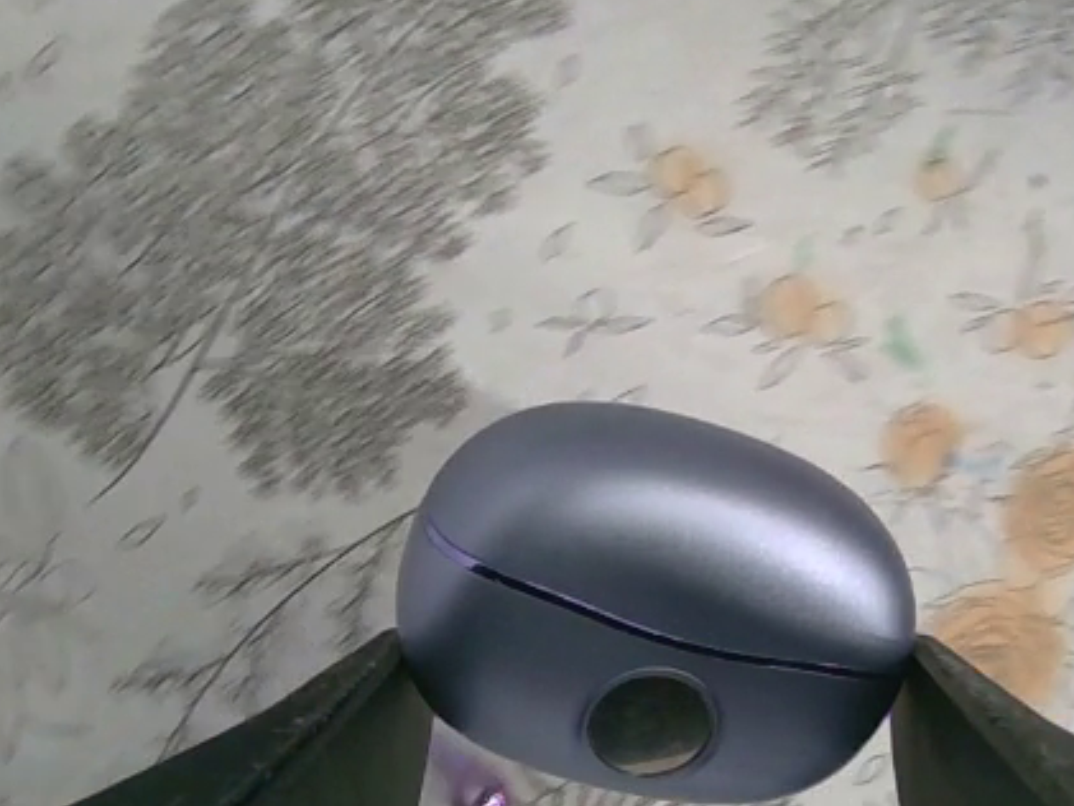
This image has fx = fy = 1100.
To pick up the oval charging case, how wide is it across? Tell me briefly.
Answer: The oval charging case: about 6.1 cm.
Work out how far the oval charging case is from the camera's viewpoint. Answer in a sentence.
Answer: It's roughly 12.1 cm from the lens.
